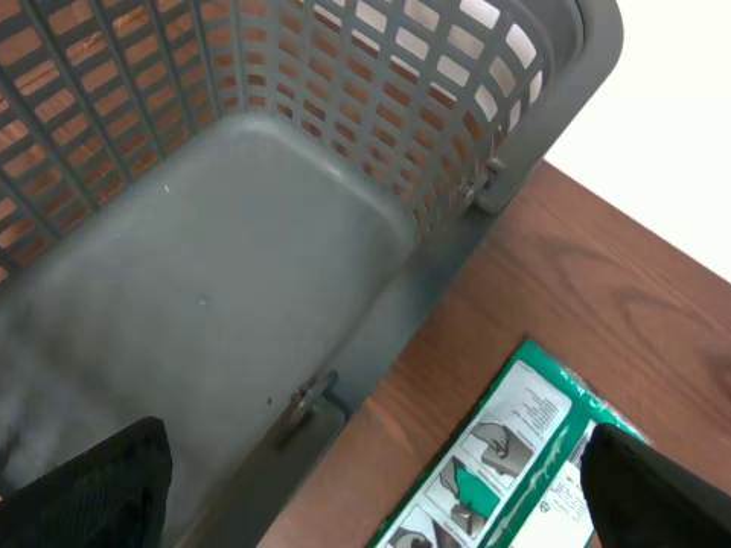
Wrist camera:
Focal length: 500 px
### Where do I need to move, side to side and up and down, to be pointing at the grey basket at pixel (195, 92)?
Move 16.3 cm to the left and 2.6 cm up to align with the grey basket at pixel (195, 92).

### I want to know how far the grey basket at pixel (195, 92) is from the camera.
Roughly 43.3 cm from the viewpoint.

